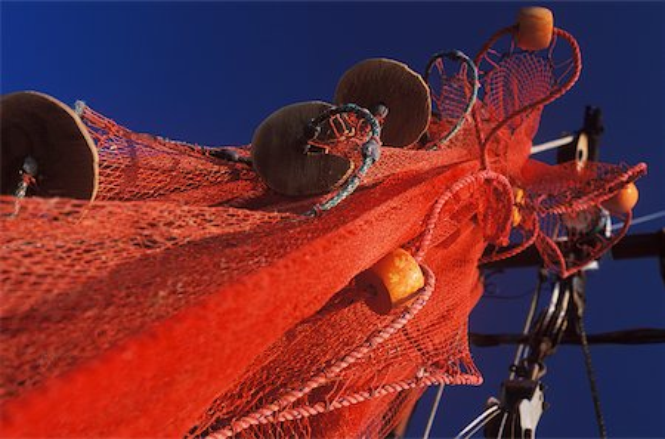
Prompt: Would you mind estimating how wide the round float seen at [390, 95] is?
Response: About 0.5 feet.

Prompt: What's the actual width across the orange buoy seen at [392, 281]?
Response: About 0.2 feet.

Prompt: From where the camera stands, is the orange buoy seen at [392, 281] or the round float seen at [390, 95] closer?
Response: The orange buoy.

